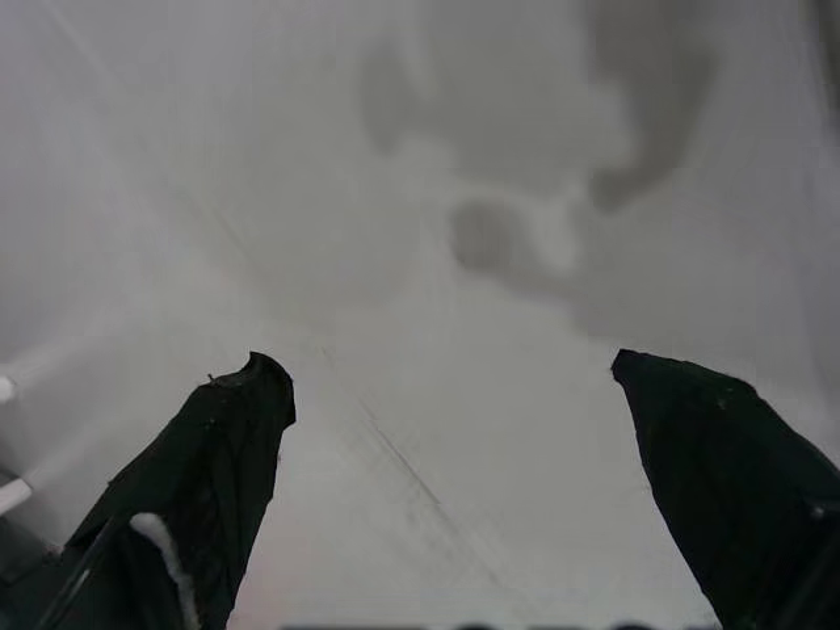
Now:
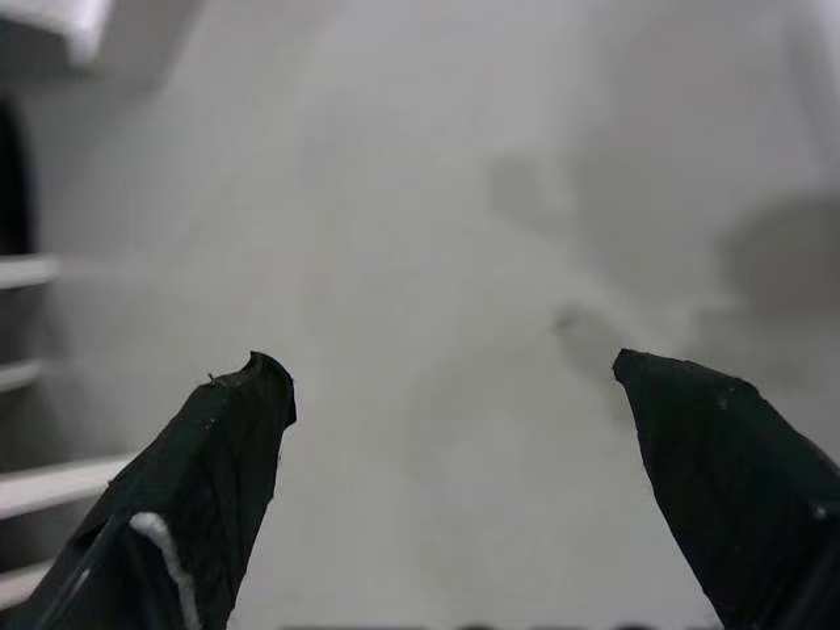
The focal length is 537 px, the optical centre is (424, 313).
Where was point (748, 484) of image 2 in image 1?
on the gripper
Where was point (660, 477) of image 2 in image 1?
on the gripper
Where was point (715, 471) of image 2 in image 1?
on the gripper
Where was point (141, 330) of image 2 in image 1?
out of view
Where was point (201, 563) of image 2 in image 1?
on the gripper
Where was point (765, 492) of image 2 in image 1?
on the gripper
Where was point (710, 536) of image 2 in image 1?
on the gripper
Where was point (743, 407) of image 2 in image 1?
on the gripper
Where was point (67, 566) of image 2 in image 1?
on the gripper
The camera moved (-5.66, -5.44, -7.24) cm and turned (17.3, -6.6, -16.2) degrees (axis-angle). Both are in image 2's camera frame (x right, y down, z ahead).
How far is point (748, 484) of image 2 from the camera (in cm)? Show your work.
Match in image 1: it moves with the camera, so can't triangulate
Depth by eye ≈ 6.9 cm
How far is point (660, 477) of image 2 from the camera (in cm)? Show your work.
Match in image 1: it moves with the camera, so can't triangulate
Depth by eye ≈ 9.1 cm
